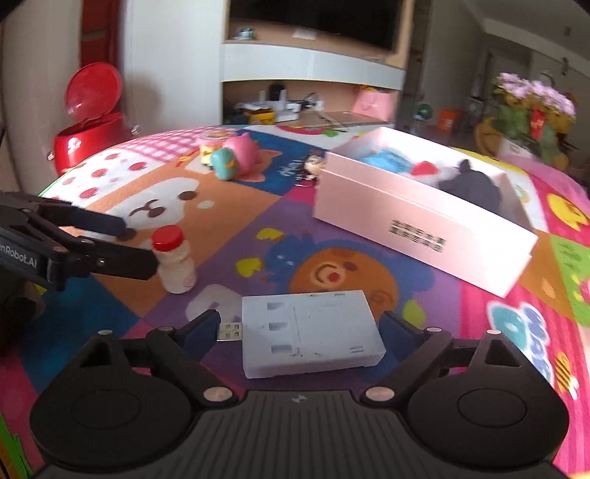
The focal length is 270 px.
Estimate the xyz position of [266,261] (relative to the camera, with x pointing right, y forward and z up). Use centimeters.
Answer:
(-2.5, 21.1, -1.0)

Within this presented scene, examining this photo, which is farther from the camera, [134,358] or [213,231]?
[213,231]

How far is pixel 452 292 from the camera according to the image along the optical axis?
0.654 feet

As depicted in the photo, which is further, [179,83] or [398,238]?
[179,83]

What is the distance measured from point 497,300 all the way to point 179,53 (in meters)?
1.269

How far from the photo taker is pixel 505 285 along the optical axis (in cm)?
18.6

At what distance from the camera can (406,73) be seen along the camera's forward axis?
6.417 ft

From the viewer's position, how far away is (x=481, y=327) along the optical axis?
171mm

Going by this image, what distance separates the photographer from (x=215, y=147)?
32.4cm

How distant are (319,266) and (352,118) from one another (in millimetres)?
2035

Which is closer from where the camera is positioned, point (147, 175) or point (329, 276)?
point (329, 276)

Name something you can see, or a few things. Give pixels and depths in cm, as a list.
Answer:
- open pink box (424, 228): 20.7 cm
- white charger (308, 332): 12.6 cm

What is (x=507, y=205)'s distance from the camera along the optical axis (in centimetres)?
24.2

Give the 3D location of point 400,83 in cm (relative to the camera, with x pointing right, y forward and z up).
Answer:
(87.6, 194.5, 142.2)

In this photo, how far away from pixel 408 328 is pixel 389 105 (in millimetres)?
2381

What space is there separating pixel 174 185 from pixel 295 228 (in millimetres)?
167

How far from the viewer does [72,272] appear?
0.330ft

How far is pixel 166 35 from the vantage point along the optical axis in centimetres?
75.7
